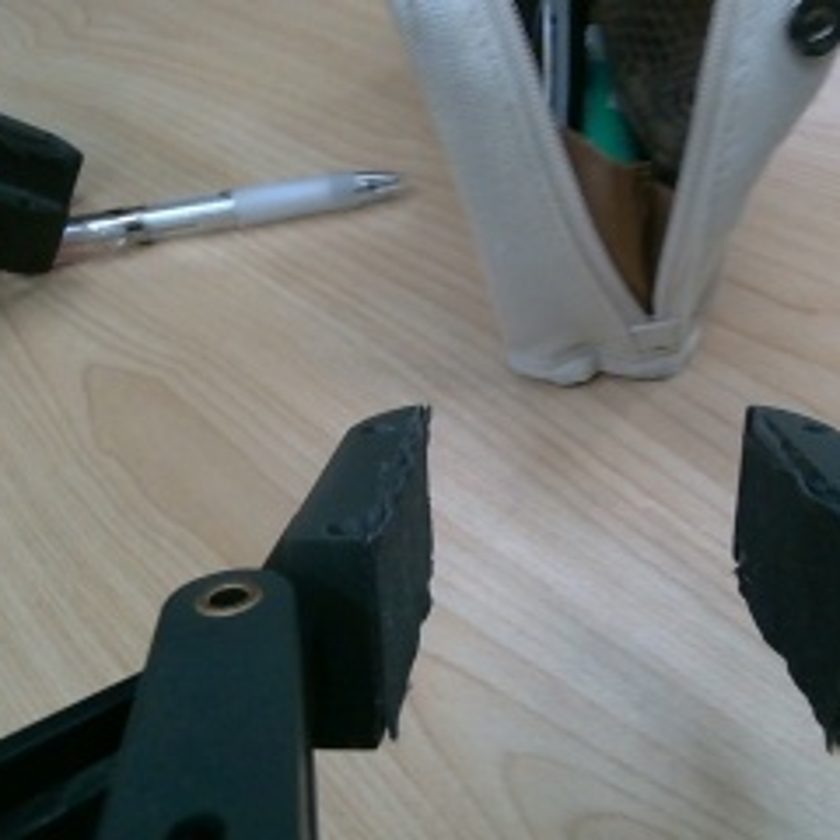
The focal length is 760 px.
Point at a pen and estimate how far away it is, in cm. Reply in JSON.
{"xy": [229, 208], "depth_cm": 23.9}
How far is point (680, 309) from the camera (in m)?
0.164
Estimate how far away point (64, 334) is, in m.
0.221
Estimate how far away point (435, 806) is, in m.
0.128
